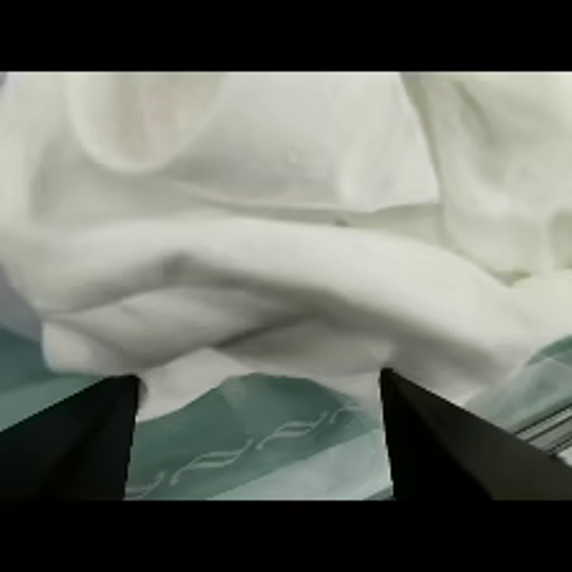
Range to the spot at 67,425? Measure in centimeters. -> 9.1 cm
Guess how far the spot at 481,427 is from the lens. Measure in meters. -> 0.093 m
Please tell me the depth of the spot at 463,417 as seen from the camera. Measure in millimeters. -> 96 mm
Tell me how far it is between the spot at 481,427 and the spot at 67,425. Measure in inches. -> 2.4 in
